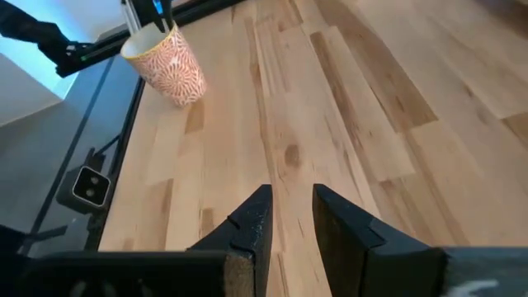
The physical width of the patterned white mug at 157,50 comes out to 79mm.
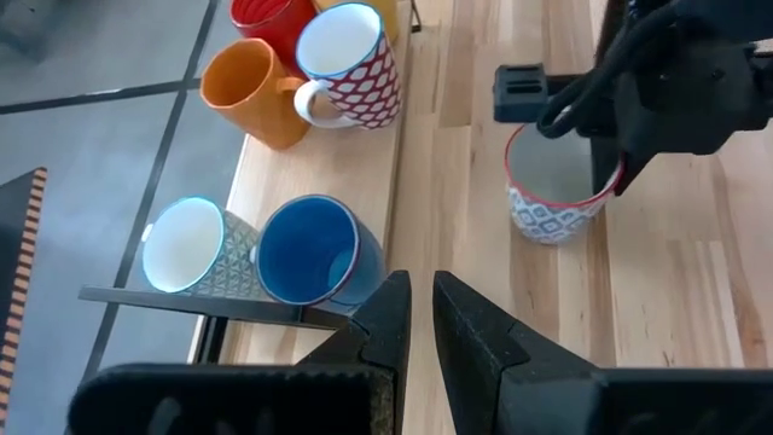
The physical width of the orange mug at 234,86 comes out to 73mm.
